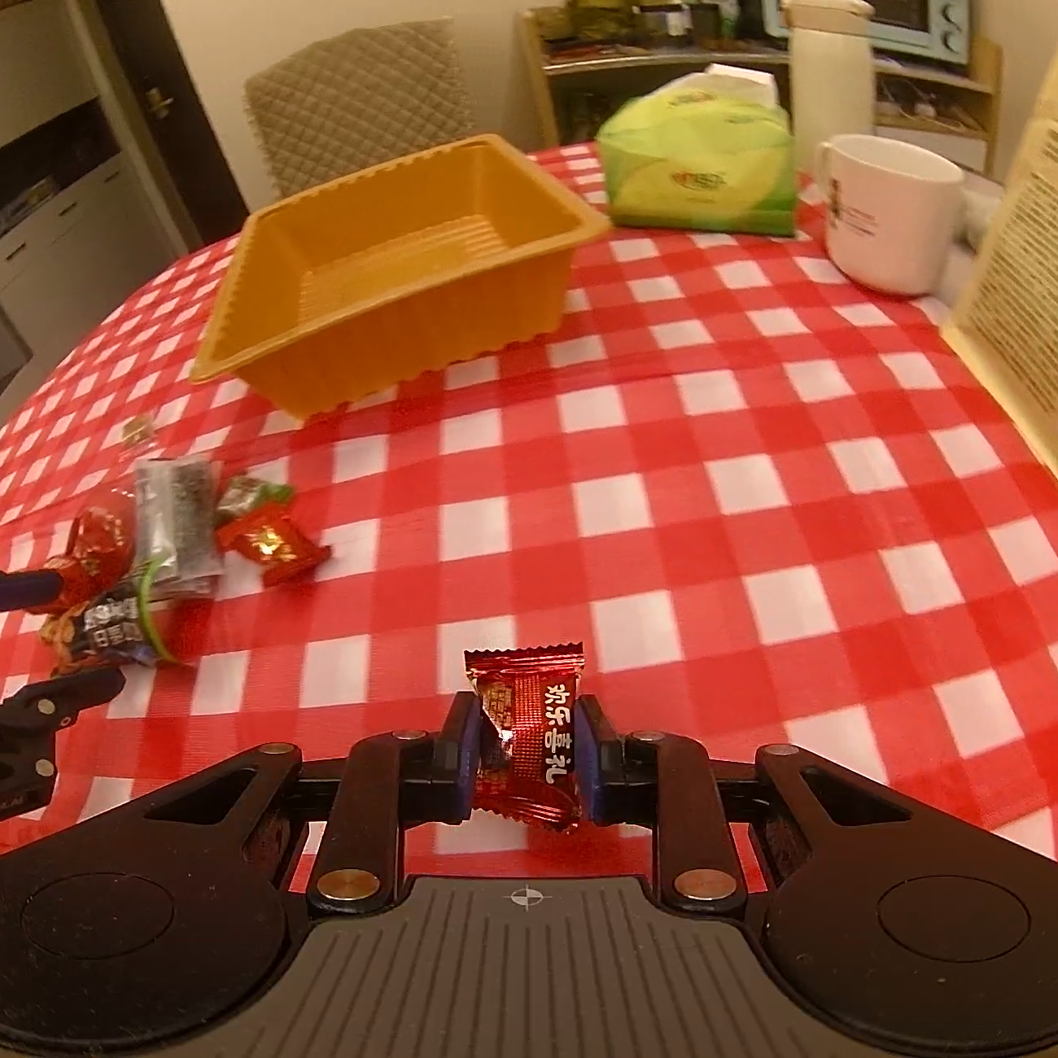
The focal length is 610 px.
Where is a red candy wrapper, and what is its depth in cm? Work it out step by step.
Location: (525, 688)
Opposite edges: (523, 649), (534, 823)
Size in pixels = √((534 − 523)² + (823 − 649)²) = 174 px
True size ≈ 4.1 cm
Distance = focal length × true size ÷ size in pixels = 610 × 4.1 ÷ 174 = 14.4 cm
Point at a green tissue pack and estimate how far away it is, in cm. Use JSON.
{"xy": [701, 155], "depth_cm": 31.8}
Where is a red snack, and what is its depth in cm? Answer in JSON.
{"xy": [267, 534], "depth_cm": 23.9}
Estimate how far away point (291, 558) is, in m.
0.24
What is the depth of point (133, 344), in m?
0.47
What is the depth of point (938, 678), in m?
0.17
